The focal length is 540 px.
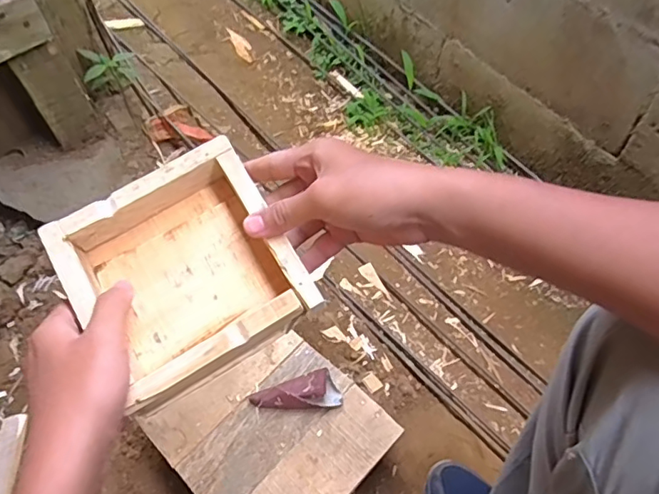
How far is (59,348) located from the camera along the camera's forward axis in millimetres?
333

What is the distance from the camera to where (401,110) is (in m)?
1.28

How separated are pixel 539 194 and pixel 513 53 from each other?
78.9 centimetres

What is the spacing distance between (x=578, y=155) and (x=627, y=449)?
2.419 feet

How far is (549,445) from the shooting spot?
424mm

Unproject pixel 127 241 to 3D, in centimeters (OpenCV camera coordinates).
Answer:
(-15.6, -0.4, 41.6)

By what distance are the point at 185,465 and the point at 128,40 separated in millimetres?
1163

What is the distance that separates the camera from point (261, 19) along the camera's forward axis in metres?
1.54

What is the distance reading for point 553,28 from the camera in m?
0.90

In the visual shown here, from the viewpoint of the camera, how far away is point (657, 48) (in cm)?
76.7

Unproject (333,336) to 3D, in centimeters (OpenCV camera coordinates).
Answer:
(0.6, 14.4, 85.2)

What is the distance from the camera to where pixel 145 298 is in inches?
15.73

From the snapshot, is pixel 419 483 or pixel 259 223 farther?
pixel 419 483

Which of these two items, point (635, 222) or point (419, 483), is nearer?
point (635, 222)

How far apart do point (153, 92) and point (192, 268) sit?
99.7 cm

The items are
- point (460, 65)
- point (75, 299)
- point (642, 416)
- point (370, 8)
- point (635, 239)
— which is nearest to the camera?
point (635, 239)

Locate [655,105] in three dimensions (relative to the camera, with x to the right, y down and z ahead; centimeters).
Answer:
(48.9, -21.2, 80.6)

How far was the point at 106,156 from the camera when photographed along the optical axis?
117.8cm

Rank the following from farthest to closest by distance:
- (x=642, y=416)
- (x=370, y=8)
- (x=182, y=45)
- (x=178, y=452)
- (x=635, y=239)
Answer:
(x=182, y=45) → (x=370, y=8) → (x=178, y=452) → (x=642, y=416) → (x=635, y=239)

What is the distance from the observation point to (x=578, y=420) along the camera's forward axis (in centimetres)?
37.9

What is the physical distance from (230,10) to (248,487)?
134.1cm

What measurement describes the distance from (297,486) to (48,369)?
404mm
